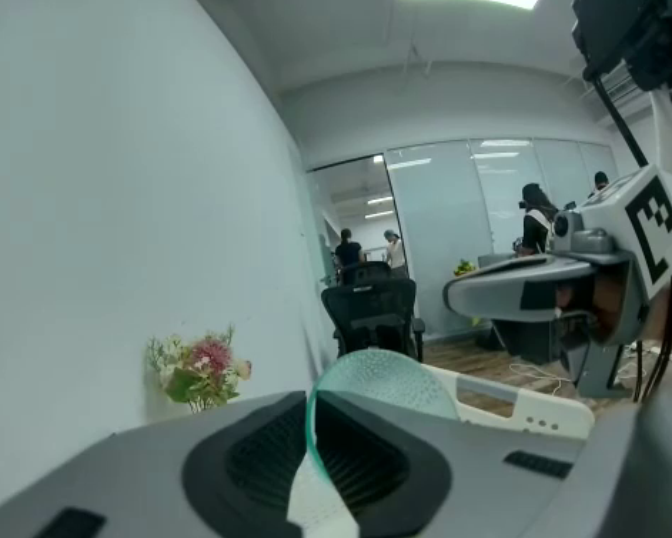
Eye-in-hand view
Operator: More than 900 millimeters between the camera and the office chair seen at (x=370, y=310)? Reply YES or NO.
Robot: YES
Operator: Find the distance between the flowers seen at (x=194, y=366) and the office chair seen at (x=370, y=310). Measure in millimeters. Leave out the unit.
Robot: 1016
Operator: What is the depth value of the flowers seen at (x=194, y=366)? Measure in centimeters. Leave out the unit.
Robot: 25.4
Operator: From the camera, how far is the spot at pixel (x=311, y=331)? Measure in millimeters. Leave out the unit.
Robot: 1403
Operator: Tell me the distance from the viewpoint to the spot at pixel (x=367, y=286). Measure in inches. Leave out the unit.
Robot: 44.2
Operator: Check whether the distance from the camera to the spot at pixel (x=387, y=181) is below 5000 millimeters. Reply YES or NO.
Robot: YES
